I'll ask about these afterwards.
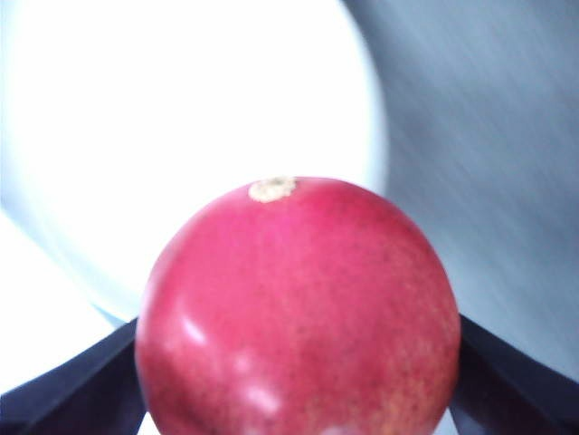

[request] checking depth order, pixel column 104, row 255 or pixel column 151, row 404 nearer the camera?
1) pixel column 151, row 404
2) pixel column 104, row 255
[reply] 1
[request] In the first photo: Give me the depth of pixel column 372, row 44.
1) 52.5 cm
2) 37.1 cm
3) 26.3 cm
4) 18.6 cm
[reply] 4
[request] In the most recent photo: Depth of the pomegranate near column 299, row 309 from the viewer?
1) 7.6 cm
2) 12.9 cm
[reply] 1
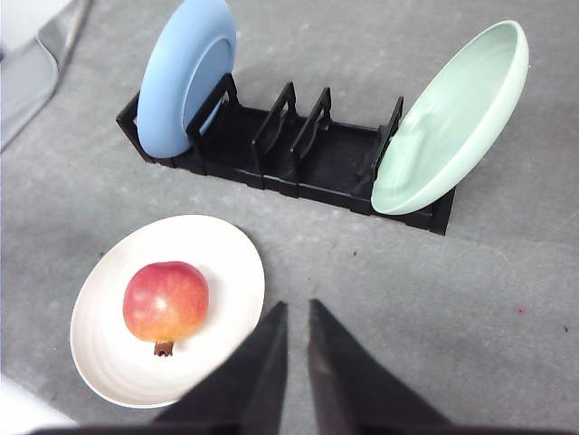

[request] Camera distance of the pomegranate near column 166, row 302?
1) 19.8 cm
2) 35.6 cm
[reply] 2
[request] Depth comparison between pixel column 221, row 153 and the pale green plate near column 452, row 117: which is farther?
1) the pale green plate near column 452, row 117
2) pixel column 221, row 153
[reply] 2
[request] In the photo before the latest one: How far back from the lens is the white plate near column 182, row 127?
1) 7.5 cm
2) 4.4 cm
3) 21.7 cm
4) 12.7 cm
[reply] 3
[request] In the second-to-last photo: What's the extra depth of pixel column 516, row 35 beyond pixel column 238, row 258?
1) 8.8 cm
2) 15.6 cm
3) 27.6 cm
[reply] 1
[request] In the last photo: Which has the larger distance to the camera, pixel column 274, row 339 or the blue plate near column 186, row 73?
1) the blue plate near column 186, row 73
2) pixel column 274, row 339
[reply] 1
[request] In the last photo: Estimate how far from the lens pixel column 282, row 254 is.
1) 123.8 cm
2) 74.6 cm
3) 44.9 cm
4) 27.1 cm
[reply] 3
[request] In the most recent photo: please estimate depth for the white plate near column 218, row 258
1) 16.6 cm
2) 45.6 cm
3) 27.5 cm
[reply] 2
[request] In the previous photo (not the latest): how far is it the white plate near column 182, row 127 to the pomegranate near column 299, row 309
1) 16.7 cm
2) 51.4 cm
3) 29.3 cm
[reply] 1
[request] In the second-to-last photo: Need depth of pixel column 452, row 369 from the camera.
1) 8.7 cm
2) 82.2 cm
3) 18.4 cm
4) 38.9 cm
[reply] 1
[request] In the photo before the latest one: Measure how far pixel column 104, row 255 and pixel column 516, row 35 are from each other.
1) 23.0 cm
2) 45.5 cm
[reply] 1
